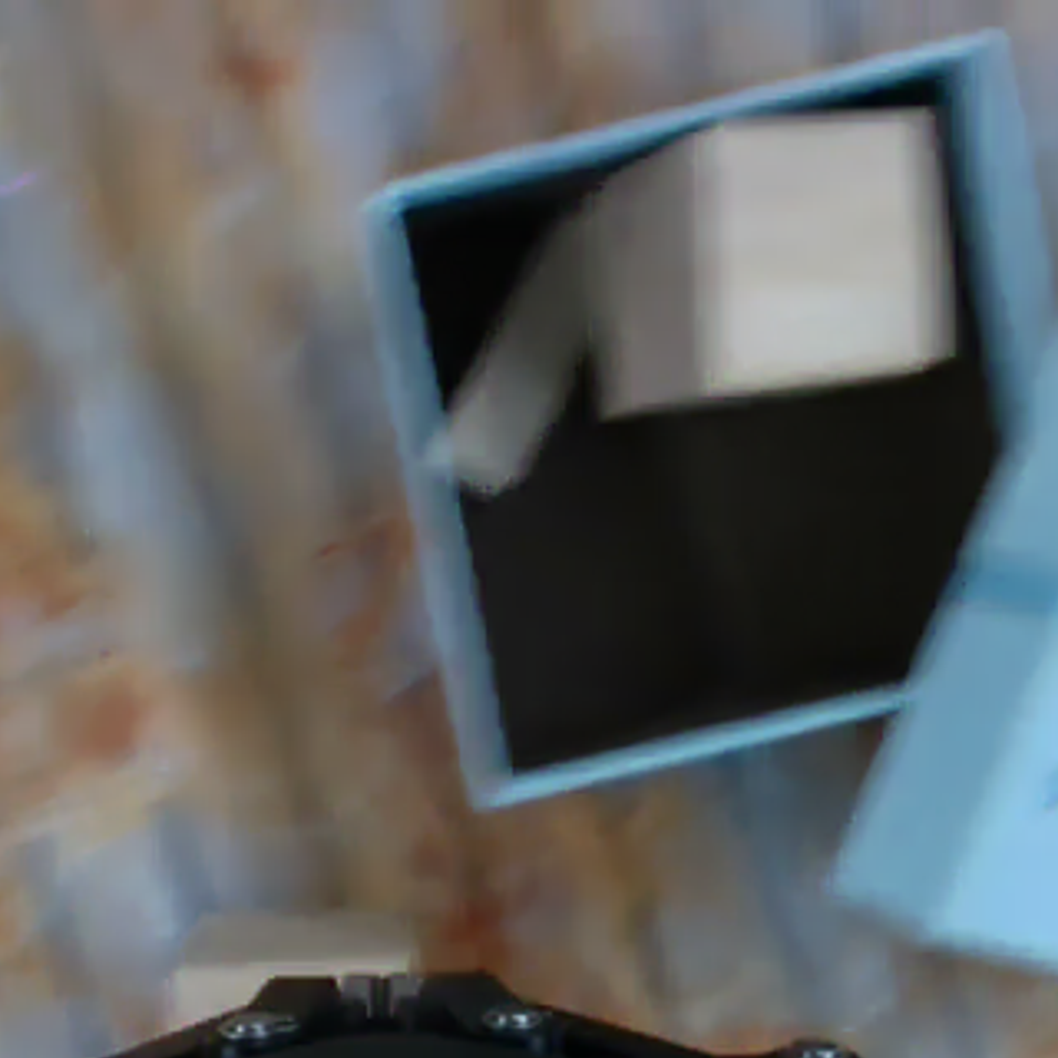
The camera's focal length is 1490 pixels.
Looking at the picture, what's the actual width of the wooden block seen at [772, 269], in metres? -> Looks like 0.086 metres.
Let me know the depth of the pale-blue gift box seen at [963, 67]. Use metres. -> Depth: 0.357 metres.
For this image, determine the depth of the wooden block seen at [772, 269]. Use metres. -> Somewhere near 0.356 metres.
